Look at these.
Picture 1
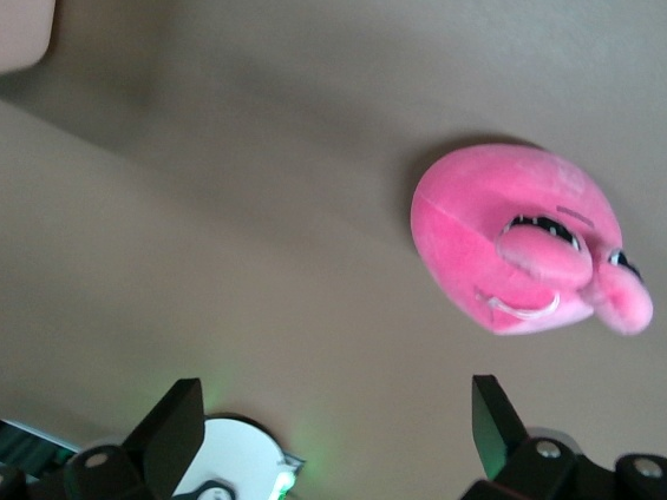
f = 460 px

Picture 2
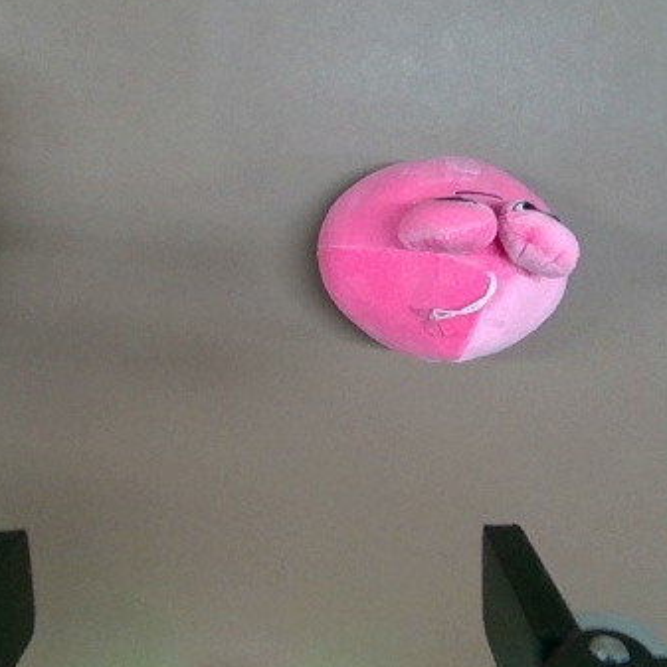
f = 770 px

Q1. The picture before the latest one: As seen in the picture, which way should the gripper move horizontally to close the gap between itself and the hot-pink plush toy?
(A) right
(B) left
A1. A

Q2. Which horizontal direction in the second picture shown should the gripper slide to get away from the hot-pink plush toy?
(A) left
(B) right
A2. A

